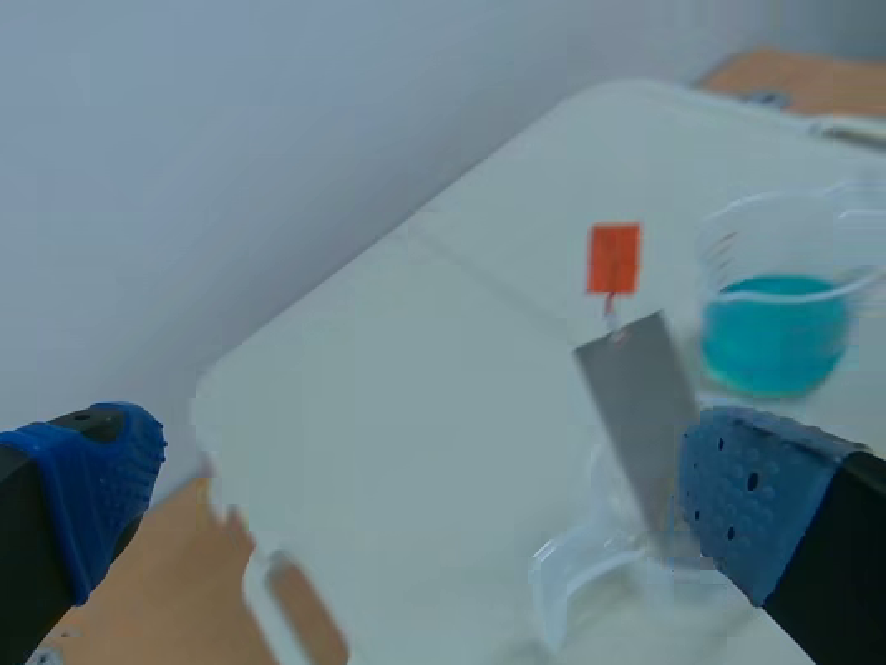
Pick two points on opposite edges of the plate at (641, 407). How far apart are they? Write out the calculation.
Actual size ≈ 4.6 cm
Edge pixels: (610, 442), (697, 405)
Apparent size = √((697 - 610)² + (442 - 405)²) = 95 px
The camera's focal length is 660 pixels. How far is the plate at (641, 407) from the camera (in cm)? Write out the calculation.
Depth = focal length × actual size / apparent size = 660 × 4.6 / 95 = 32.0 cm
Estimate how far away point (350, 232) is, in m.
0.775
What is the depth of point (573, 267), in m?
0.521
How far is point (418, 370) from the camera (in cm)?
52.0
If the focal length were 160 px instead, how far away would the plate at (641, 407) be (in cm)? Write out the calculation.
Depth = focal length × actual size / apparent size = 160 × 4.6 / 95 = 7.7 cm
